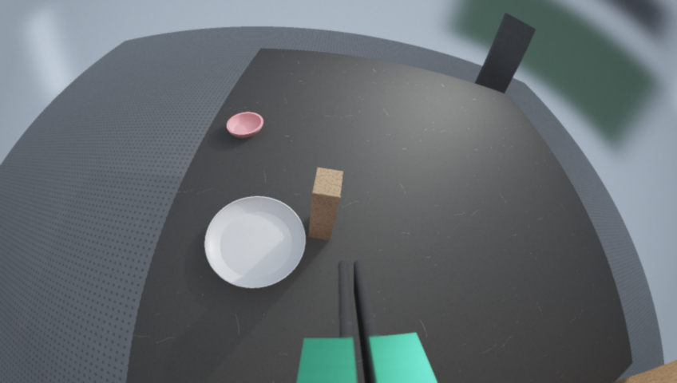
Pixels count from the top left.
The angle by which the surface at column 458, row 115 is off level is 0°.
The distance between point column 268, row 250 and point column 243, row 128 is 31.4 cm.
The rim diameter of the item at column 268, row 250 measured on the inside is 16.0 cm.
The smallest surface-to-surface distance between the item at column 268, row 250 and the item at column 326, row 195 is 0.7 cm.
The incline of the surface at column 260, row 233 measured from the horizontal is 0°.
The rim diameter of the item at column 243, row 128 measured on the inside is 7.7 cm.
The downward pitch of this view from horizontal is 51°.
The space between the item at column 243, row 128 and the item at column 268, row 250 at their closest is 17.1 cm.
